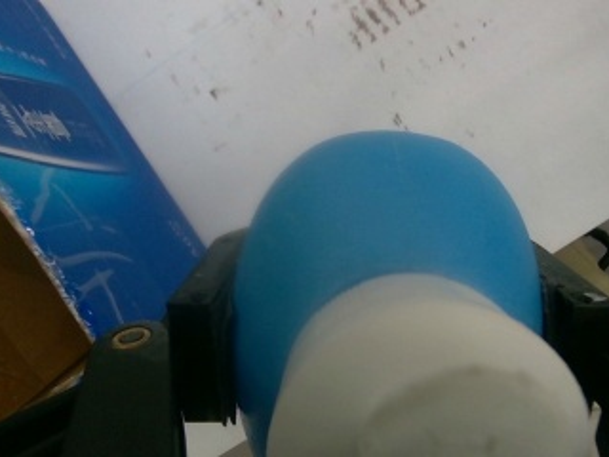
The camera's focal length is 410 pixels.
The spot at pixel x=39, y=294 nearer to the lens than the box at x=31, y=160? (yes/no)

No.

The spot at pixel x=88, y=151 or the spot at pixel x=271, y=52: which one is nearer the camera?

spot at pixel x=88, y=151

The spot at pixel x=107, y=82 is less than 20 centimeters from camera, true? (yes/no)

No.

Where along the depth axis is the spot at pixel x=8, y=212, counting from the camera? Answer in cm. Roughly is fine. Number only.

18

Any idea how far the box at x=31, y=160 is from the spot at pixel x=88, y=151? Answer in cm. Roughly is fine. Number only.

6

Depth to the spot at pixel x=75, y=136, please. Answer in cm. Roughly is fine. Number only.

25

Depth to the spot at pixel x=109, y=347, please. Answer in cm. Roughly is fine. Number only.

7

